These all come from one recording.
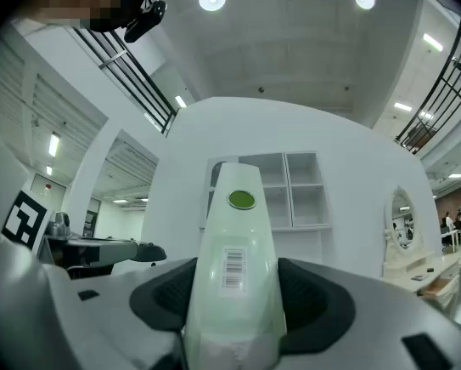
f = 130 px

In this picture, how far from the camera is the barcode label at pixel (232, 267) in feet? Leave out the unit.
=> 0.3
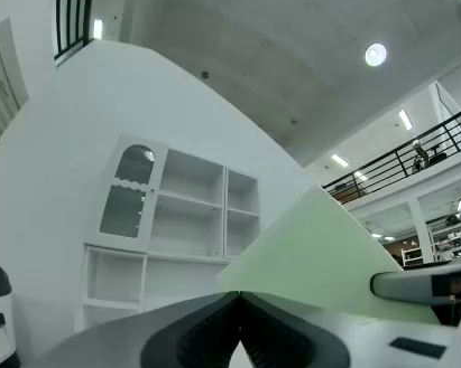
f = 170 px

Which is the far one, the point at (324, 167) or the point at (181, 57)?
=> point at (324, 167)
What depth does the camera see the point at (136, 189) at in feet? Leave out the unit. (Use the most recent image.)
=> 2.7
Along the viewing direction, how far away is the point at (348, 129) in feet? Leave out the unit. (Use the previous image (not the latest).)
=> 3.9
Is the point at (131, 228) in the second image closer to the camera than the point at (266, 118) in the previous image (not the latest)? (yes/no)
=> Yes
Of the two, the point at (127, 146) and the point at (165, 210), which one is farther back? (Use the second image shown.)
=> point at (165, 210)
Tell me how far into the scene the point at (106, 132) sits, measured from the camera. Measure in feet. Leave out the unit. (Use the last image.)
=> 3.8
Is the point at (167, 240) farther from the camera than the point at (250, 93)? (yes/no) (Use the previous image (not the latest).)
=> No
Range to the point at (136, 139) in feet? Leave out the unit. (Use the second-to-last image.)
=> 5.4
